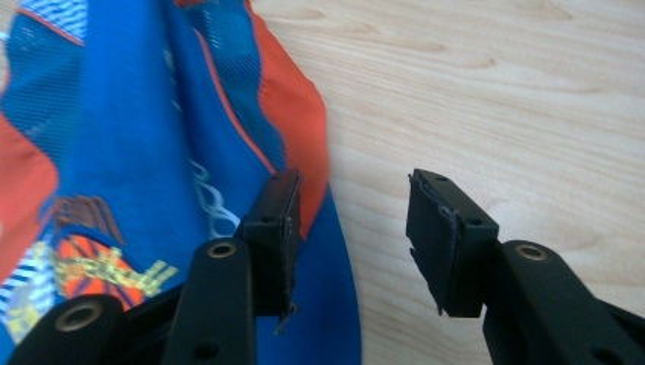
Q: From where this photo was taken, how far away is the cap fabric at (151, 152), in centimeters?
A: approximately 8.5 centimeters
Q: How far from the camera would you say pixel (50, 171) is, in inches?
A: approximately 6.2 inches
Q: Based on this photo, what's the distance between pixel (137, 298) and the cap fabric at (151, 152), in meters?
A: approximately 0.042 meters
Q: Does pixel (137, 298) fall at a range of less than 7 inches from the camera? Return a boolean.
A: true
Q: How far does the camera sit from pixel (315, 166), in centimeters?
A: approximately 15.1 centimeters
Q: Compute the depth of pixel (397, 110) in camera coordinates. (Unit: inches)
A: approximately 7.7 inches
